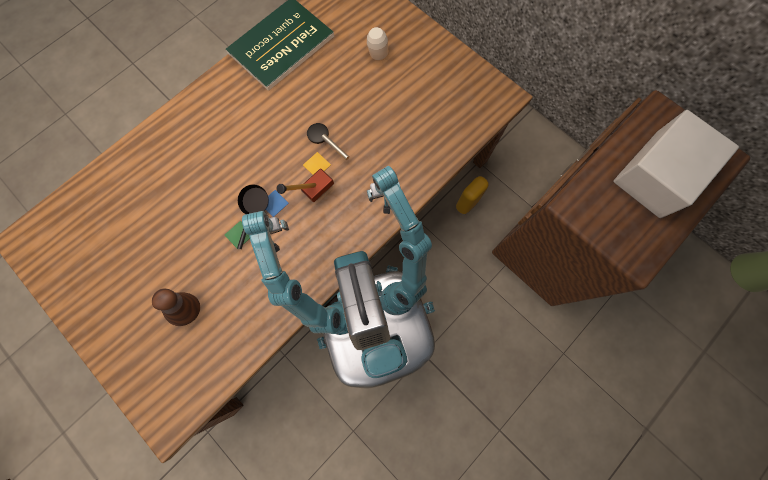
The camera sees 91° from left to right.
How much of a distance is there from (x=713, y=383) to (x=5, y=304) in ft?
14.88

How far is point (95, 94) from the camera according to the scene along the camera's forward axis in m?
2.86

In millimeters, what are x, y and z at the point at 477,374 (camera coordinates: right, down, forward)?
(580, 835, 2332)

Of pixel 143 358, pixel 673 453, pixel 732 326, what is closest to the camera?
pixel 143 358

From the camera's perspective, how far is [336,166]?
73.03 inches

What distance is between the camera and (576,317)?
2.41 m

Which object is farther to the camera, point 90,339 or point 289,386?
point 289,386

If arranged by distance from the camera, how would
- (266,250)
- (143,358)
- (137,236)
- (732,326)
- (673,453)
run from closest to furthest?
(266,250) < (143,358) < (137,236) < (673,453) < (732,326)

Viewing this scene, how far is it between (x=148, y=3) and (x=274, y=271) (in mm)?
3150

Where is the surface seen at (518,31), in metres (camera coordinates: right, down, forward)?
(0.862, -1.336, 2.408)

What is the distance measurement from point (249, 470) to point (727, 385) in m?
2.94

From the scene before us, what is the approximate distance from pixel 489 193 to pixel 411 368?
1.43 m

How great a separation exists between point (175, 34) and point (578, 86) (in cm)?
303.2

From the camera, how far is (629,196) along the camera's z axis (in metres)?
1.64

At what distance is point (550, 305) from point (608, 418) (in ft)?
2.39

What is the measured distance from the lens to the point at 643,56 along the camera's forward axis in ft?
6.41

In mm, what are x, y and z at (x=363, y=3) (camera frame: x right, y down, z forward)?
(-115, -1323, 2102)

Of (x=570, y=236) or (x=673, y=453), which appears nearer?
(x=570, y=236)

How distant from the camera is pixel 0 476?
2217 millimetres

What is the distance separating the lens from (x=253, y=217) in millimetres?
1191

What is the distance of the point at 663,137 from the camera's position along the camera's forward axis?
1.51m

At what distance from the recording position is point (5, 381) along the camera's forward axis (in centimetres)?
235.0

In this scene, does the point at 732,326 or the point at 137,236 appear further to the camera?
the point at 732,326
